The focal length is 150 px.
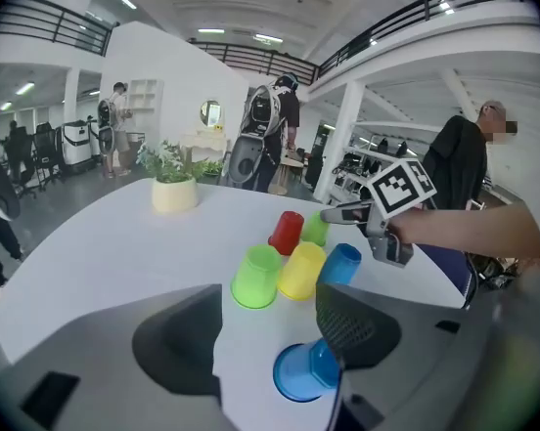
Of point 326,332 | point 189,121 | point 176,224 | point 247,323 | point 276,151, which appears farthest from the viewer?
point 189,121

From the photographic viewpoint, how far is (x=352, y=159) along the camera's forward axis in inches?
94.36

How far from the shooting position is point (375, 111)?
2899 millimetres

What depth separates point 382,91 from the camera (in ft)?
6.78

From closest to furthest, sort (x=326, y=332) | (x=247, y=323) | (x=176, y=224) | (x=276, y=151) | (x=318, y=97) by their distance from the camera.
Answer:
(x=326, y=332), (x=247, y=323), (x=176, y=224), (x=276, y=151), (x=318, y=97)

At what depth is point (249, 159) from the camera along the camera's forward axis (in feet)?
4.29

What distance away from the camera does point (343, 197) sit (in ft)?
8.20

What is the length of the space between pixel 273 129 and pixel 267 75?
13.228ft

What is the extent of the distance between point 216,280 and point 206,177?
275.9 cm

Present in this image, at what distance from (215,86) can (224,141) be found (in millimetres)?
1251

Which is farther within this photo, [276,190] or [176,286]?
[276,190]

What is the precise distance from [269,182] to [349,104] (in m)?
2.28

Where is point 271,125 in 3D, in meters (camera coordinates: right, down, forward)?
(0.011, -0.741, 1.109)

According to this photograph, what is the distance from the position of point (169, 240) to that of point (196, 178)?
0.18 metres

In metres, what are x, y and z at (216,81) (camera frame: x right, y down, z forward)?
(-1.113, -2.777, 2.341)

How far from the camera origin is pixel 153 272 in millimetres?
196

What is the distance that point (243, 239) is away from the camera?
1.053 feet

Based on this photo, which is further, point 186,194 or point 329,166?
point 329,166

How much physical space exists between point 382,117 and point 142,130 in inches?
233.57

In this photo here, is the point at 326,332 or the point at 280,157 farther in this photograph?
the point at 280,157

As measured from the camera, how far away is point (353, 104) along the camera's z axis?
2.10m

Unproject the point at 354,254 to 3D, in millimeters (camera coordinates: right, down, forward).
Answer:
(144, 68, 230)

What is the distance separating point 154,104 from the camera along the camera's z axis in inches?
84.50
